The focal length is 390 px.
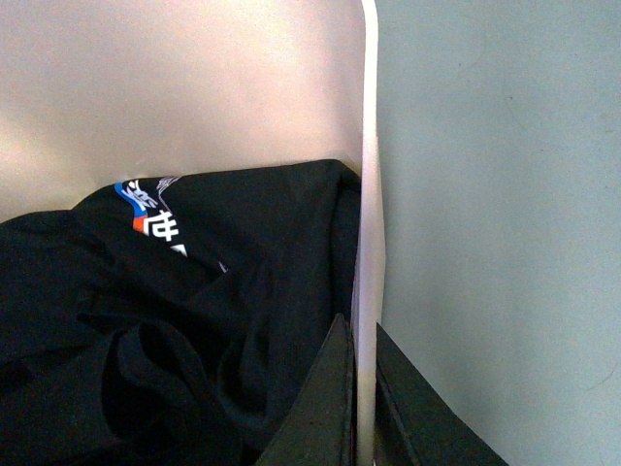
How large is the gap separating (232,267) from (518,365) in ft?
0.728

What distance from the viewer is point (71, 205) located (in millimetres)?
316

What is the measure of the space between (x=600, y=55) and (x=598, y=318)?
23.4 centimetres

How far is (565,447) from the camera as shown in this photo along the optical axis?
0.263m

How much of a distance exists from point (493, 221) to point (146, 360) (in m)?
0.281

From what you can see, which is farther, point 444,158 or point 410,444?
point 444,158

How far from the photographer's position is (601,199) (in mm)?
308

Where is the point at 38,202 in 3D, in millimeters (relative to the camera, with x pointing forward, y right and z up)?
(301, -214, 28)

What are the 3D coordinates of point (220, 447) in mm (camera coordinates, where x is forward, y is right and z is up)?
(225, -53, -123)

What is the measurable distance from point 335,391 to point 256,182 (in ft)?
0.664

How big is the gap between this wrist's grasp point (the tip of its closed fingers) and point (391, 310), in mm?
223

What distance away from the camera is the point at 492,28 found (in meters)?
0.369

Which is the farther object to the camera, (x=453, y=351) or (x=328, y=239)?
(x=453, y=351)

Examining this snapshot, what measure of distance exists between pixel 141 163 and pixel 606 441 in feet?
1.246

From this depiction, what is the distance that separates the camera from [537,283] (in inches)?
11.79

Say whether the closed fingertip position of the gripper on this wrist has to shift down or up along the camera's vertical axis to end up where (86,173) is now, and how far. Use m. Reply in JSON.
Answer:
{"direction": "up", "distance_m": 0.072}

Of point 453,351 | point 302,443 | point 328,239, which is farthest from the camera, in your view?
point 453,351

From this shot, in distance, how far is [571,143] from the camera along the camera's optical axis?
0.325 metres

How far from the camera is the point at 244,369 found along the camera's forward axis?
0.226 m

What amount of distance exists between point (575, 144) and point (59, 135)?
395 mm

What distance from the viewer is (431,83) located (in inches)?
14.59

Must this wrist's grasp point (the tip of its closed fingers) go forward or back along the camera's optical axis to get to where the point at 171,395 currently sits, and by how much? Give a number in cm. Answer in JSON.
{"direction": "forward", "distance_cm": 13.4}

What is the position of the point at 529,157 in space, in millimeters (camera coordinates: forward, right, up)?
(330, 188, 69)

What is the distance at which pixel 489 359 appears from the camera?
289 mm

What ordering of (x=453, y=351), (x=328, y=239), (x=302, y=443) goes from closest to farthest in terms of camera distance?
(x=302, y=443) < (x=328, y=239) < (x=453, y=351)

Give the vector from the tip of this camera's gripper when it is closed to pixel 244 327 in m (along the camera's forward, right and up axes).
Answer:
(0.153, -0.052, -0.036)

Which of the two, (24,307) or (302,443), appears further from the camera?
(24,307)
